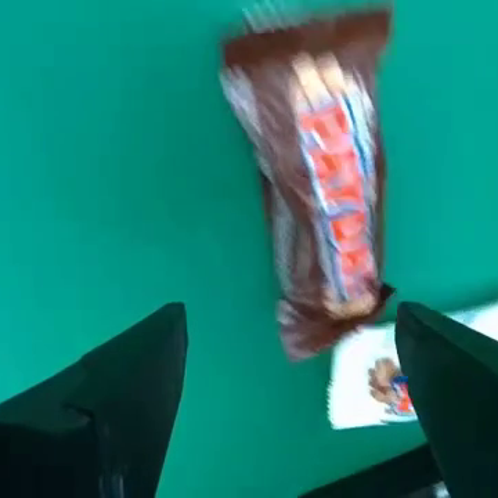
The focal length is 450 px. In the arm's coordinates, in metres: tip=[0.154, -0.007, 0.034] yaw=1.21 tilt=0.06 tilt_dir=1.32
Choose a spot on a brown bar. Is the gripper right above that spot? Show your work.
Brown bar: pixel (321, 174)
Going straight down, the gripper lands at: (280, 272)
Error right in the image ≈ 0.010 m
Error up in the image ≈ 0.031 m
Image right, in the arm's axes = (cos(yaw), sin(yaw)) = (cos(1.21), sin(1.21)) = (0.353, 0.936)
Image up, in the arm's axes = (-sin(yaw), cos(yaw)) = (-0.936, 0.353)
Move = error right × image right + error up × image up = 0.010 × (0.353, 0.936) + 0.031 × (-0.936, 0.353) = (-0.025, 0.020) m
Goal = tip + move = (0.154, -0.007) + (-0.025, 0.020) = (0.129, 0.013) m
Distance to move = √((-0.025)² + 0.020²) = 0.032 m
Lined up (within 0.02 m)? 0.032 ≥ 0.02, so no
